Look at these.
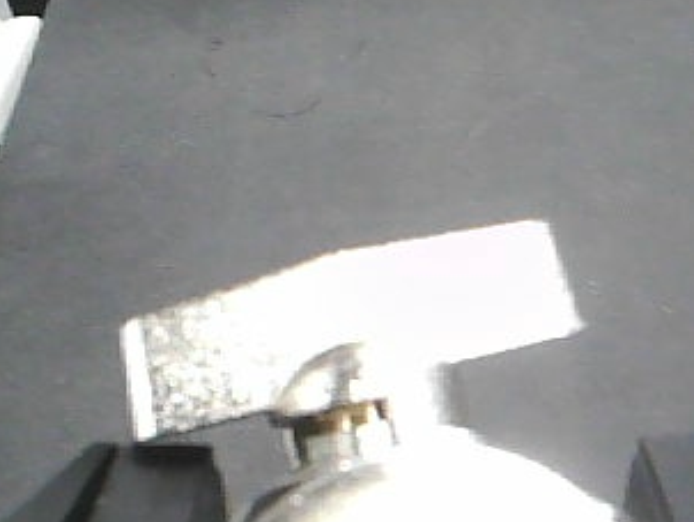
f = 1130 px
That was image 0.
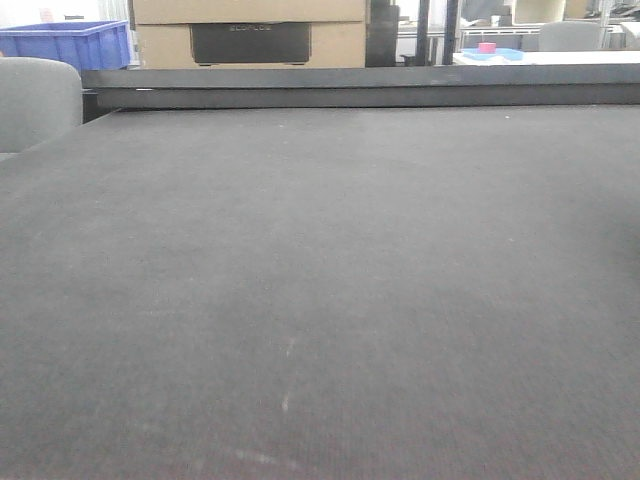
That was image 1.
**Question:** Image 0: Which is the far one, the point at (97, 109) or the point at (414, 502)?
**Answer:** the point at (97, 109)

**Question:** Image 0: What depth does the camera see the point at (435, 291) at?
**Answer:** 12.7 cm

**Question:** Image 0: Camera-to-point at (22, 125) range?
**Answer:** 71.3 cm

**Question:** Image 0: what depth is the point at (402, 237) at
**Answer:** 60.3 cm

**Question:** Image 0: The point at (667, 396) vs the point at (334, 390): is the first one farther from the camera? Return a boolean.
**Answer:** true

